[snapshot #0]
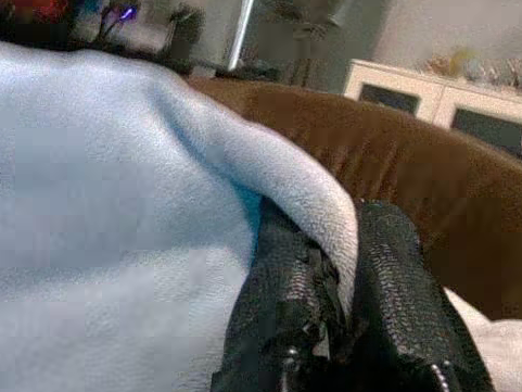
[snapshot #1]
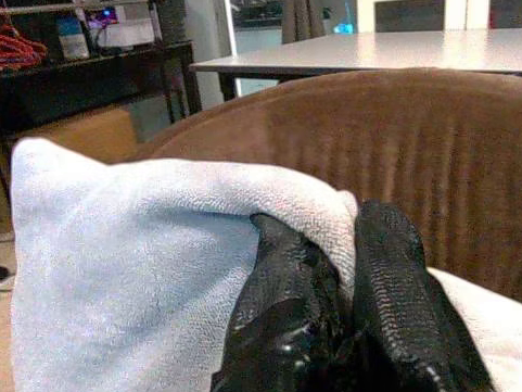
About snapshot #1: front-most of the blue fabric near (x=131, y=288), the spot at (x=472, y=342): spot at (x=472, y=342)
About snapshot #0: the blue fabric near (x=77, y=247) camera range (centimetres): 10
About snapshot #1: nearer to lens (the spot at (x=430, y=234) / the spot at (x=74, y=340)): spot at (x=74, y=340)
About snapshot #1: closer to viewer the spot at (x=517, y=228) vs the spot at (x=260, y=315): spot at (x=260, y=315)
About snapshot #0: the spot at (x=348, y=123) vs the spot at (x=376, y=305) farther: spot at (x=348, y=123)
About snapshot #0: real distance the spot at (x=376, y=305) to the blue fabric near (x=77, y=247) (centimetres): 7
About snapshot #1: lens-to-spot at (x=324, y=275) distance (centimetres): 7
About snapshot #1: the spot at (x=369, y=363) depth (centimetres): 6
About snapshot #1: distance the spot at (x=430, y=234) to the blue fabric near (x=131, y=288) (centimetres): 53
